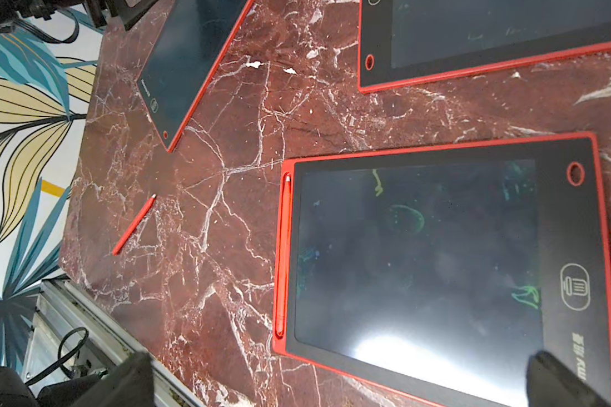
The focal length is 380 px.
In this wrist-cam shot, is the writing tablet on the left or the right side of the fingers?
left
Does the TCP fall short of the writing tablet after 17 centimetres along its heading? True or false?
true
